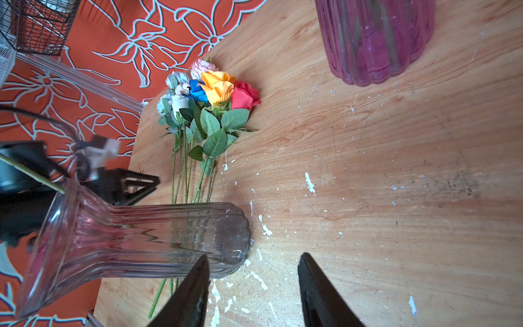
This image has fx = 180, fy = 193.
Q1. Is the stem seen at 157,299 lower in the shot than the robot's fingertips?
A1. Yes

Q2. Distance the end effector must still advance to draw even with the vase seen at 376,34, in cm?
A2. 14.4 cm

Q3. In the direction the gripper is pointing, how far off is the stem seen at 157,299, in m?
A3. 0.159 m

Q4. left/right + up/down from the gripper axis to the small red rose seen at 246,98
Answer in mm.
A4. Left 12 mm and up 30 mm

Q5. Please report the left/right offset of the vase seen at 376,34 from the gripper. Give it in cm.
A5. Right 12.0 cm

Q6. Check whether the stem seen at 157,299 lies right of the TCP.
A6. No

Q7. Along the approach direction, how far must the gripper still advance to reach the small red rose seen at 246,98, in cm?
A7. 27.2 cm

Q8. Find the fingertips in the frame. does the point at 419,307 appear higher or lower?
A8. Lower

